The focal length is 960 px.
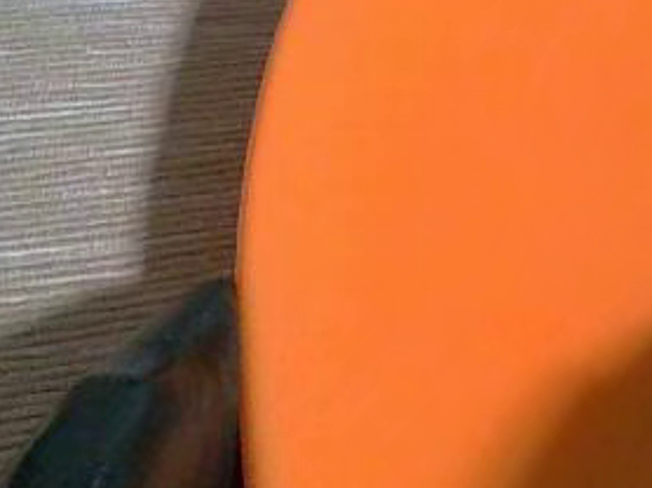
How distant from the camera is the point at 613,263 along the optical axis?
0.330 feet

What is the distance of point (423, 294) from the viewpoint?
3.75 inches

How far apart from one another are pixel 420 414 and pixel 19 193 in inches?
2.11

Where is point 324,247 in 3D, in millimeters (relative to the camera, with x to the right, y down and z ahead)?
(0, 0, 96)

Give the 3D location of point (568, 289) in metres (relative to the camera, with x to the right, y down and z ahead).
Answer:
(0.026, 0.005, 0.098)

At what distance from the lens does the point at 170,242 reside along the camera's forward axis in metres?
0.111

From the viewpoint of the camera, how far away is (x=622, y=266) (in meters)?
0.101

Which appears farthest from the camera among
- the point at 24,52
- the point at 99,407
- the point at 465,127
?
the point at 24,52

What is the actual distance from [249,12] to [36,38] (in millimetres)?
26

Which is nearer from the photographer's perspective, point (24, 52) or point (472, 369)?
point (472, 369)

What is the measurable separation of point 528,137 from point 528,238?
0.013m

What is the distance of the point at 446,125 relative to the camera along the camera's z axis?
10.4cm

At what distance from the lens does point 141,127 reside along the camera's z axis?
0.119 metres

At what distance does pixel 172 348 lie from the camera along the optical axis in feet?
0.274

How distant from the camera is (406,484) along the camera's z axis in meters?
0.086

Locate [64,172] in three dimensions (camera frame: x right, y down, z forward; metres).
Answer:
(-0.029, -0.008, 0.116)

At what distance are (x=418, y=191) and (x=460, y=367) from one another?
0.020 m

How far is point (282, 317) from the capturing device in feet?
0.299

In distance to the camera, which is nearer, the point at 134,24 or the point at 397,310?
the point at 397,310

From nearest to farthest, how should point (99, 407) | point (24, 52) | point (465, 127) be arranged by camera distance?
point (99, 407), point (465, 127), point (24, 52)
